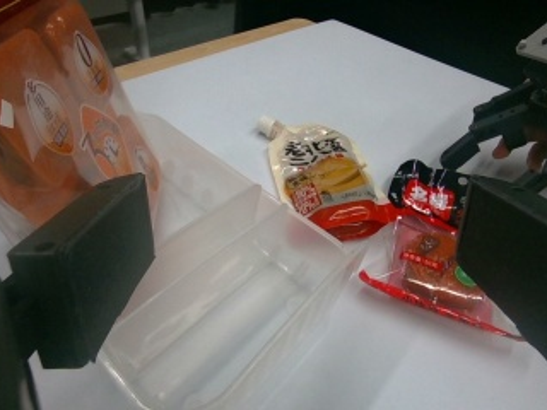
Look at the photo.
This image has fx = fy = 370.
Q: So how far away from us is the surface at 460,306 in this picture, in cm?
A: 25.1 centimeters
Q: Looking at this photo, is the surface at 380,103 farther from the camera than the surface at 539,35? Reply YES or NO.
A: YES
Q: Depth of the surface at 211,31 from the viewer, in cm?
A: 226.3 centimeters
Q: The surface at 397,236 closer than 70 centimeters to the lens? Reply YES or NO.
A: YES
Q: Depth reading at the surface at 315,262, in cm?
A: 25.7 centimeters
